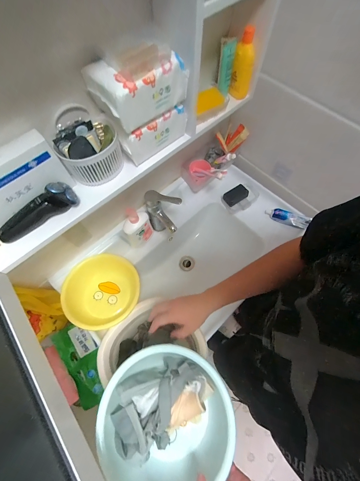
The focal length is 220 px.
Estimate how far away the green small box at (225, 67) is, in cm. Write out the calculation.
Endpoints: (232, 37), (225, 97)
Actual size: about 14.7 cm
Size in pixels = sqrt((232 - 225)^2 + (97 - 37)^2) = 60 px
Depth = focal length * actual size / size in pixels = 220 * 14.7 / 60 = 53.9 cm
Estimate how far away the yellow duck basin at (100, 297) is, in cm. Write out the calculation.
Endpoints: (60, 291), (140, 291)
Actual size: about 25.7 cm
Size in pixels = 140 - 60 = 80 px
Depth = focal length * actual size / size in pixels = 220 * 25.7 / 80 = 70.7 cm
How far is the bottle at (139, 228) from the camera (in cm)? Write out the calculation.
Endpoints: (133, 209), (133, 247)
Actual size: about 13.0 cm
Size in pixels = 247 - 209 = 38 px
Depth = focal length * actual size / size in pixels = 220 * 13.0 / 38 = 75.3 cm
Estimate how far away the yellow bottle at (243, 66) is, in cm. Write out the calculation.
Endpoints: (249, 24), (238, 100)
Actual size: about 18.6 cm
Size in pixels = sqrt((249 - 238)^2 + (100 - 24)^2) = 77 px
Depth = focal length * actual size / size in pixels = 220 * 18.6 / 77 = 53.1 cm
